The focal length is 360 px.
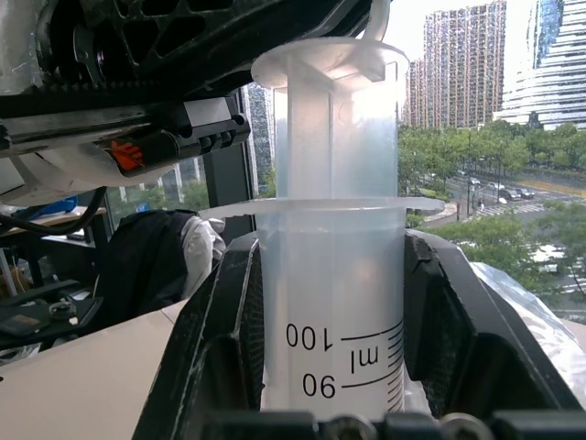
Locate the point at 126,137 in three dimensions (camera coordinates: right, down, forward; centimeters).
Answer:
(-4.2, -2.2, 9.4)

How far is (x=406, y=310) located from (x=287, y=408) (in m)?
0.035

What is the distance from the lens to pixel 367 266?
76mm

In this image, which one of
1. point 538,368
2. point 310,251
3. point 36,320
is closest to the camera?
point 538,368

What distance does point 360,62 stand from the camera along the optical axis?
7.2 centimetres

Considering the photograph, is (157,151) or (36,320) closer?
(157,151)

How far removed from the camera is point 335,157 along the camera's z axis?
0.254 feet

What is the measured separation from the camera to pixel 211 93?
0.311ft

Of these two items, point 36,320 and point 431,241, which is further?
point 36,320

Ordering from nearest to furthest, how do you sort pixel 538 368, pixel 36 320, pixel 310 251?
pixel 538 368 → pixel 310 251 → pixel 36 320

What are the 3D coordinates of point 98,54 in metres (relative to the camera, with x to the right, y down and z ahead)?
(-0.045, -0.039, 0.084)

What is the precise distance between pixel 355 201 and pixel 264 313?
0.034m

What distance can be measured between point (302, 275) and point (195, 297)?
0.90 inches

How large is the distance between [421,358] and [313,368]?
0.076ft

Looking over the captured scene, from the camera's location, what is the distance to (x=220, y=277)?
76 millimetres

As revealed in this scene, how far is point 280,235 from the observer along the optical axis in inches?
3.16

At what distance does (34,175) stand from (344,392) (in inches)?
5.27

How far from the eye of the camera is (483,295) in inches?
2.55

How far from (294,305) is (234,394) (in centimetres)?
2.2

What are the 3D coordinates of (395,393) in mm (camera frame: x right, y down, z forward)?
(25, 41, 84)

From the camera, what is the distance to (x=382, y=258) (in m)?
0.077

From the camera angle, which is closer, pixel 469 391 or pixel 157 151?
pixel 469 391

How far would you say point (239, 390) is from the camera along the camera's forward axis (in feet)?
0.213
